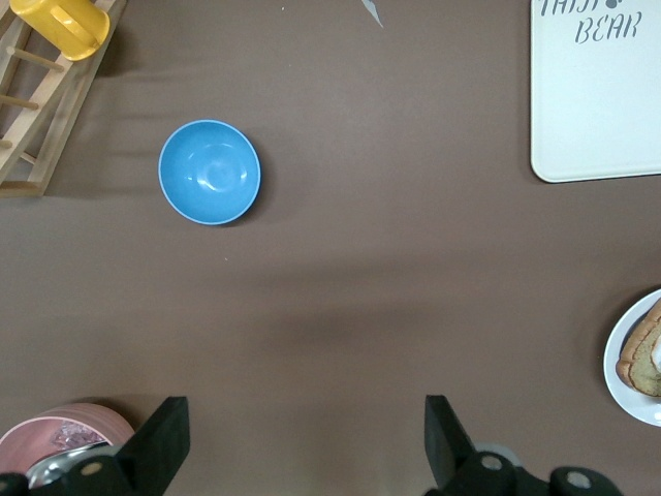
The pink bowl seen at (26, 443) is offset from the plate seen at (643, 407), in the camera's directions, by 36.4 inches left, 2.3 inches down and 0.5 inches forward.
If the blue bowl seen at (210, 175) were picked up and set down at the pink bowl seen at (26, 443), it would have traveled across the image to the left.
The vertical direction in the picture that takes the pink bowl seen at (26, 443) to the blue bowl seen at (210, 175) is up.
